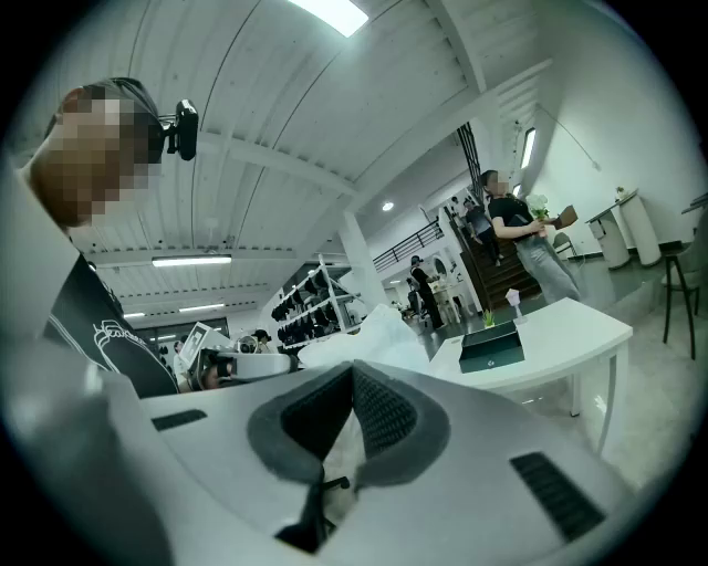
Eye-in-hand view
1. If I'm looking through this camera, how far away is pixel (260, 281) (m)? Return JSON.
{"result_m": 4.19}
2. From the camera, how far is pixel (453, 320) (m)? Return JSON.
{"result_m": 3.28}
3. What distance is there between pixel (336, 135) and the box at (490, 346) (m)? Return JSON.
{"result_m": 2.13}
